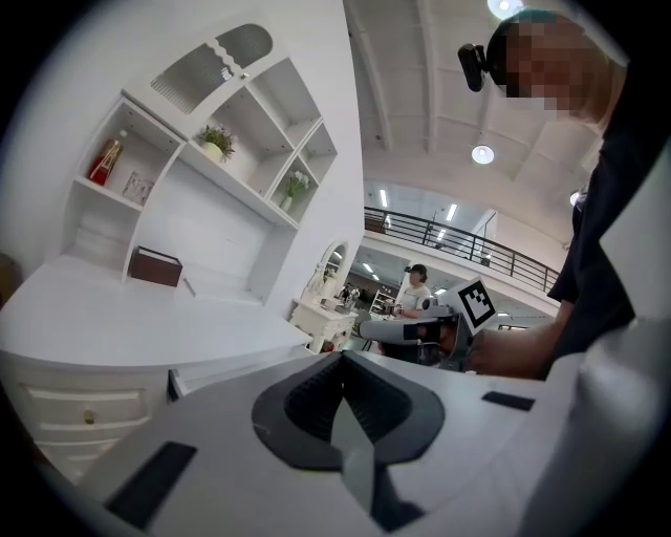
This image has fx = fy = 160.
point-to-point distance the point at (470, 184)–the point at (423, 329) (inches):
249.5
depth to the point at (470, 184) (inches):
154.5
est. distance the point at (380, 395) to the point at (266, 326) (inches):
27.5
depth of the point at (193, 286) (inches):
23.0
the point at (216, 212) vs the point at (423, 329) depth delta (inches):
19.8
